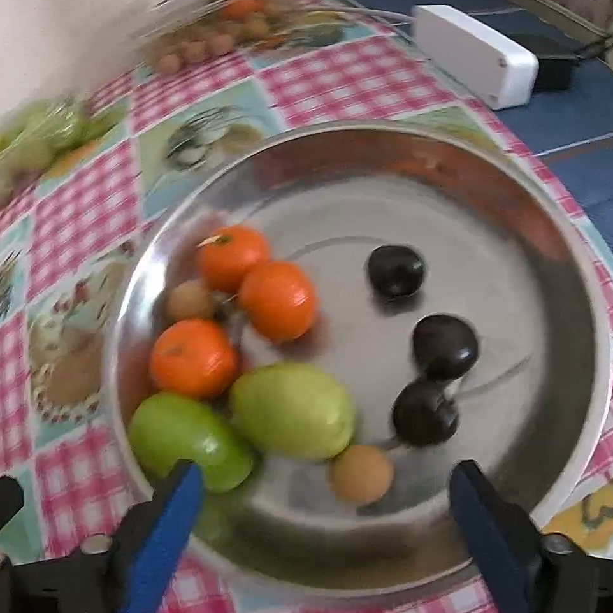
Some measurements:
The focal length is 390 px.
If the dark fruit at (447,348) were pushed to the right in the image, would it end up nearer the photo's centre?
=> No.
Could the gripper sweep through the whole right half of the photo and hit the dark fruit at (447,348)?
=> Yes.
